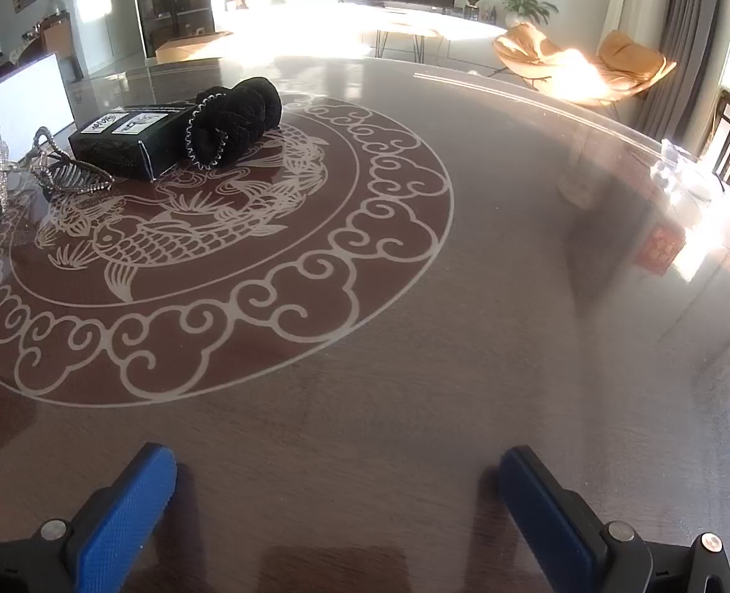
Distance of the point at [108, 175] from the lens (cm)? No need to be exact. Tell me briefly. Depth: 21 centimeters.
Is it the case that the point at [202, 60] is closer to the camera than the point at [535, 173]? no
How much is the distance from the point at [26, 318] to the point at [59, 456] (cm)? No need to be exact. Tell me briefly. Around 9 centimeters, point to point.
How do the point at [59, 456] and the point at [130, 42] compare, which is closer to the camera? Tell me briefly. The point at [59, 456], I think.
